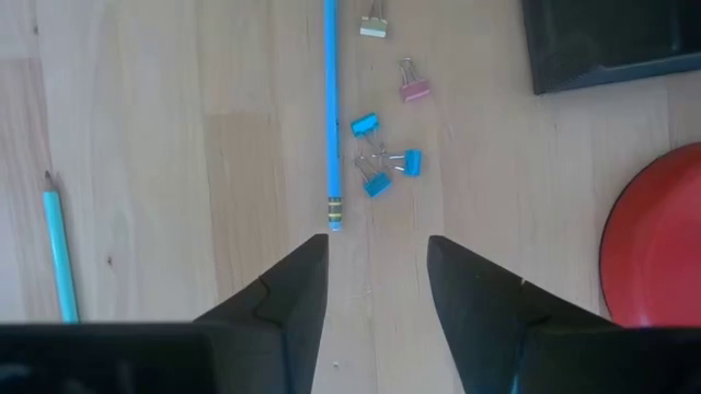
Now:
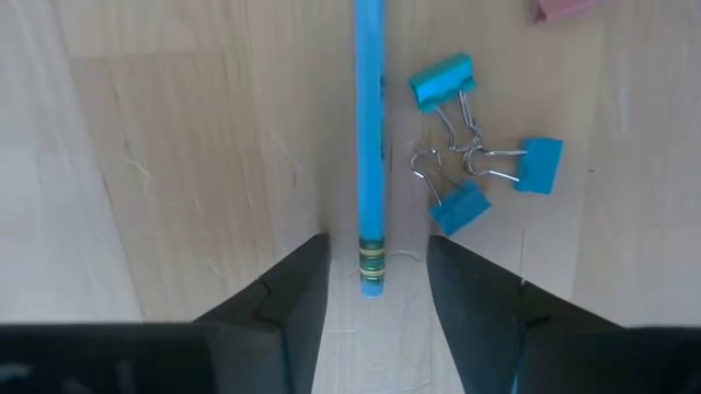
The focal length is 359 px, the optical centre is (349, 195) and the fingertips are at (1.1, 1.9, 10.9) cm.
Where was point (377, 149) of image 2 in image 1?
[335, 152]
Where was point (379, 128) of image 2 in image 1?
[335, 142]
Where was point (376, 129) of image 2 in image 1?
[335, 144]
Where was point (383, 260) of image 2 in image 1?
[340, 209]
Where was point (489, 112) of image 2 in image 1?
[388, 138]
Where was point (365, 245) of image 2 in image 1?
[330, 200]
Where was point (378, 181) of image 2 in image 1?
[337, 168]
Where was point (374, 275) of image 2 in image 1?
[335, 216]
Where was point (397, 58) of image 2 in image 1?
[344, 114]
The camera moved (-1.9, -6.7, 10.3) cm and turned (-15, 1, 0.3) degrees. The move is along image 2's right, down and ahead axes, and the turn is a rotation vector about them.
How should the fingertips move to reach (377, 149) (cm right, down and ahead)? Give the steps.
In image 1: (335, 152)
Lens distortion: small
With the camera's turn undone = (335, 152) rotated by (15, -1, -0.3) degrees = (327, 51)
Disparity in y = 51 - 149 = -98 px
Pixels from centre = 51 - 195 = -144 px
Depth = (focal length · move down - pixels from centre · move ahead) / disparity = (359 · (-6.7) - (-144) · 10.3) / (-98) = (-2405.3 - (-1483.2)) / (-98) = -922.1 / (-98) = 9.4 cm
Right of the camera = (x - centre x) · depth / focal length = (377 - 349) · 9.4 / 359 = 0.7 cm
Down from the camera = (y - centre y) · depth / focal length = (149 - 195) · 9.4 / 359 = -1.2 cm
From the fingertips = (right, down, depth) - fingertips = (0.7, -1.2, 9.4) - (1.1, 1.9, 10.9) = (-0.4, -3.1, -1.5) cm
Would the fingertips close on that exact spot? no
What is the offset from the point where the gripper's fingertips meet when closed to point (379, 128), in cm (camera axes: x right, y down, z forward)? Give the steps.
In image 1: (335, 142)
Lens distortion: small
With the camera's turn undone = (335, 142) rotated by (15, -1, -0.3) degrees = (327, 40)
Disparity in y = 40 - 128 = -88 px
Pixels from centre = 40 - 195 = -155 px
Depth = (focal length · move down - pixels from centre · move ahead) / disparity = (359 · (-6.7) - (-155) · 10.3) / (-88) = (-2405.3 - (-1596.5)) / (-88) = -808.8 / (-88) = 9.2 cm
Right of the camera = (x - centre x) · depth / focal length = (379 - 349) · 9.2 / 359 = 0.8 cm
Down from the camera = (y - centre y) · depth / focal length = (128 - 195) · 9.2 / 359 = -1.7 cm
From the fingertips = (right, down, depth) - fingertips = (0.8, -1.7, 9.2) - (1.1, 1.9, 10.9) = (-0.3, -3.6, -1.7) cm
Would the fingertips close on that exact spot? no
